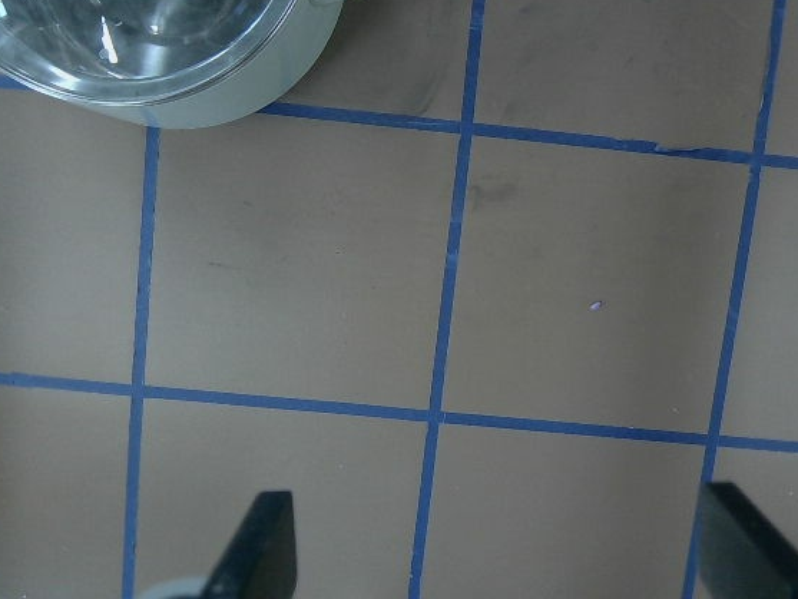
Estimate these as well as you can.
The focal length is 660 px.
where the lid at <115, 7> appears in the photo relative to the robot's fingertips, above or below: Above
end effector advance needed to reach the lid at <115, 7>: 319 millimeters
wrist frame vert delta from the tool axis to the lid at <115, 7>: 202 millimeters up
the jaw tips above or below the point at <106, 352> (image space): Below
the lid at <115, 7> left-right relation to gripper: Left
